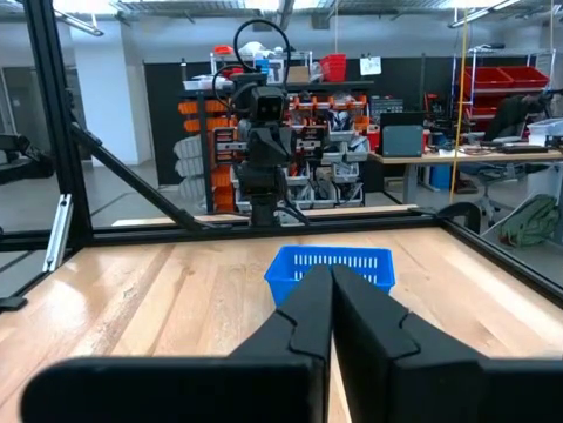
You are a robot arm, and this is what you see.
<question>Tell me whether the spot at pixel x=108, y=230 is closer to the camera than the spot at pixel x=110, y=300. Write 1 for yes and 0 for no.</question>
<answer>0</answer>
<question>Tell me whether the spot at pixel x=439, y=20 is closer to the camera than the spot at pixel x=531, y=343. Write 1 for yes and 0 for no.</question>
<answer>0</answer>
<question>Tell me whether the spot at pixel x=80, y=216 is closer to the camera than the spot at pixel x=345, y=170. Write 1 for yes and 0 for no.</question>
<answer>1</answer>
<question>Along the viewing direction, how far away is the spot at pixel x=528, y=93 (meters)? Digits only.</question>
<answer>3.531</answer>
<question>Q: distance between the spot at pixel x=528, y=93 and the spot at pixel x=531, y=343 (meters)? Digits only.</question>
<answer>3.980</answer>
